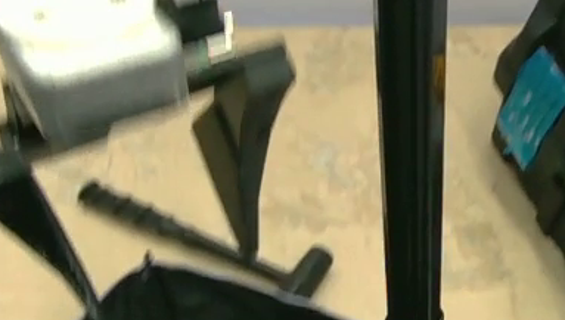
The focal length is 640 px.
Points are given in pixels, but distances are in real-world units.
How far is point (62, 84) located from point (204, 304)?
9.44 inches

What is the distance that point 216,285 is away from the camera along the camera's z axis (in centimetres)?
39.5

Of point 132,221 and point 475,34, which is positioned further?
point 475,34

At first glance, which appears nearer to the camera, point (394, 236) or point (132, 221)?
point (394, 236)

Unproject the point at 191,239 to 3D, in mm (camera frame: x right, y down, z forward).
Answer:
(-68, 63, 524)

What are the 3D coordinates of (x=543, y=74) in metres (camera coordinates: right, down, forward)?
(0.214, -0.072, 0.504)

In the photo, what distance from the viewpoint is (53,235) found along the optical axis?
10.74 inches

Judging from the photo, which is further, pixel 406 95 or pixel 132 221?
pixel 132 221

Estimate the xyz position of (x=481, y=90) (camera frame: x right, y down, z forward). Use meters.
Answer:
(0.228, -0.081, 0.716)

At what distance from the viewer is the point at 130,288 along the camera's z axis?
38.3 centimetres

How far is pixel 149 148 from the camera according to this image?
609mm

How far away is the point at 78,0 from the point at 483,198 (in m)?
0.47

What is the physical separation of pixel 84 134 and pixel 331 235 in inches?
14.56

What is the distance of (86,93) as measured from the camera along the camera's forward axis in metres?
0.19

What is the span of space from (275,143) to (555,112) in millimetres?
263

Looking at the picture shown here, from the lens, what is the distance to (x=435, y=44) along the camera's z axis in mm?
67

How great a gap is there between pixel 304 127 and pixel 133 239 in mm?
201

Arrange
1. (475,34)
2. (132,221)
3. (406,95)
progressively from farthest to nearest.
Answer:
(475,34) > (132,221) > (406,95)

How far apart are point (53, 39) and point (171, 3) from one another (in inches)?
1.33

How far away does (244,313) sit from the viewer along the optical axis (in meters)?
0.40

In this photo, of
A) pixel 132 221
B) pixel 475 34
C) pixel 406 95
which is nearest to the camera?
pixel 406 95

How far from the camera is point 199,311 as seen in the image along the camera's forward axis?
1.305 ft

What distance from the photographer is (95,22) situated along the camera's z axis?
7.44 inches
